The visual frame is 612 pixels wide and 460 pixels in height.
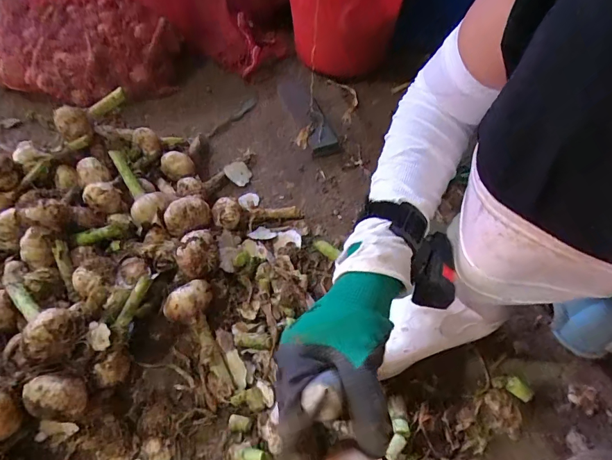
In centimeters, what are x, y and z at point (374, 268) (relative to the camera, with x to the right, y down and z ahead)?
(5.1, 2.9, 28.5)

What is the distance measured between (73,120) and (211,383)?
0.451m

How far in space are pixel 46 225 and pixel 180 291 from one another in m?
0.205

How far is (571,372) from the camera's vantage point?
513 millimetres

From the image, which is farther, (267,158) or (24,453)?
(267,158)

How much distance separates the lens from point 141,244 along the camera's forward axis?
542mm

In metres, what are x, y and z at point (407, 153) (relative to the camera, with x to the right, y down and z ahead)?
(0.090, -0.068, 0.342)

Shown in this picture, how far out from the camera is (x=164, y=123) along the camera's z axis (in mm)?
769

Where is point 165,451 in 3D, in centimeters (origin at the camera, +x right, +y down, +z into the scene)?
(-15.7, 24.7, 43.1)

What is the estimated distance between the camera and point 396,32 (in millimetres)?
813

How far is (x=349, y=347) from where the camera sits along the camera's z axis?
10.23 inches

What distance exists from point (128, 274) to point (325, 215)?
1.015 ft

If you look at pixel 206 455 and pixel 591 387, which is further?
pixel 591 387

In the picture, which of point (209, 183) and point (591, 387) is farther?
point (209, 183)

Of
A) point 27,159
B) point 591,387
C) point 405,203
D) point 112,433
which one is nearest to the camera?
point 405,203

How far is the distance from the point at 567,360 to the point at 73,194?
0.740 metres

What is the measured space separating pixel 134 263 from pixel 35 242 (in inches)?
5.14

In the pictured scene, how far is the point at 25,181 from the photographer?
57.2cm

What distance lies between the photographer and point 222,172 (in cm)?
67.2

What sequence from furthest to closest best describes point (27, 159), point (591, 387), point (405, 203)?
point (27, 159)
point (591, 387)
point (405, 203)

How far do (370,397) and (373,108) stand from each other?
0.673 meters

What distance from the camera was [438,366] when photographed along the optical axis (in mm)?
482

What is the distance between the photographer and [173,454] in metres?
0.431
